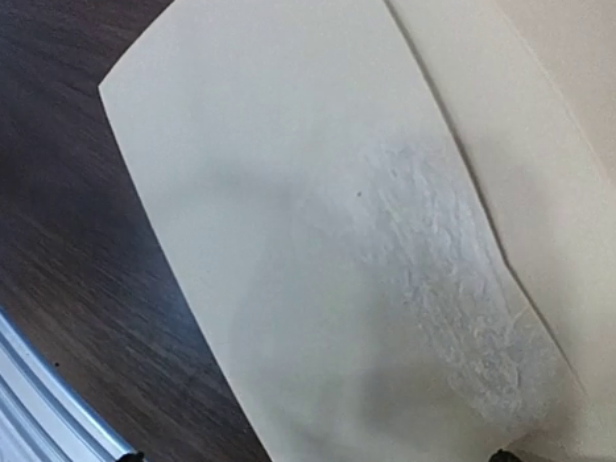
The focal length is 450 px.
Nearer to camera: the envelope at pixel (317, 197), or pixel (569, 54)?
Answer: pixel (569, 54)
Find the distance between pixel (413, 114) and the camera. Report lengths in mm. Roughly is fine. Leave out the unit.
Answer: 94
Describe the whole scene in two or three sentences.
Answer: A close-up view shows cream-coloured paper, apparently an envelope, with a wrinkled, whitish patch along one edge. It lies on a dark brown wood-grain surface. A pale, ridged strip crosses the bottom left corner.
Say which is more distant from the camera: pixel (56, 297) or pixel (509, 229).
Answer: pixel (56, 297)
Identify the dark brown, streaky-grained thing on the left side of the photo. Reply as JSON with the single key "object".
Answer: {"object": "wood-grain surface"}
